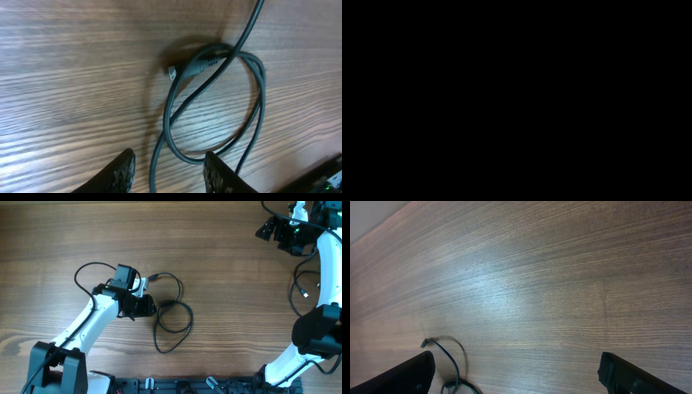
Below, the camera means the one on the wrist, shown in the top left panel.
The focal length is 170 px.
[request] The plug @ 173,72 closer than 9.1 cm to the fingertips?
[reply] yes
